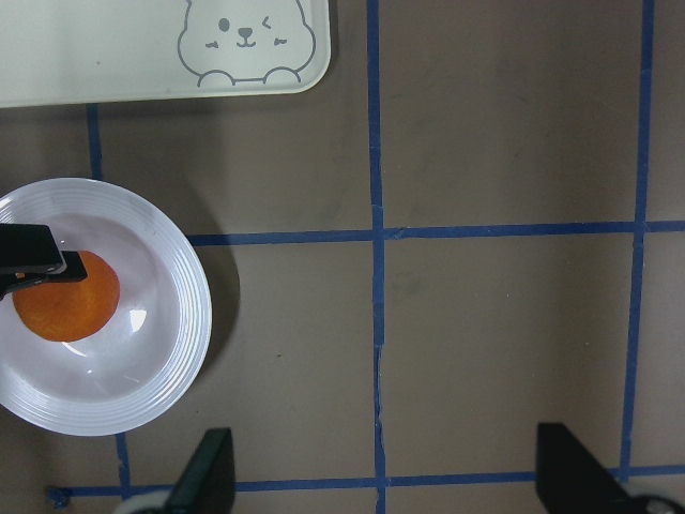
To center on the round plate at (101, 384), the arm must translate left.
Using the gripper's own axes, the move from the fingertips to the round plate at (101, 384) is 23.1 cm left, 8.8 cm down and 27.7 cm forward.
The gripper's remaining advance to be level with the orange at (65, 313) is 21.7 cm.
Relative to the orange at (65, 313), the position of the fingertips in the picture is lower.
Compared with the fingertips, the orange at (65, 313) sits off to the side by 22.4 cm left.
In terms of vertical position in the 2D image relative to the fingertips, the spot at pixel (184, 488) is further down.
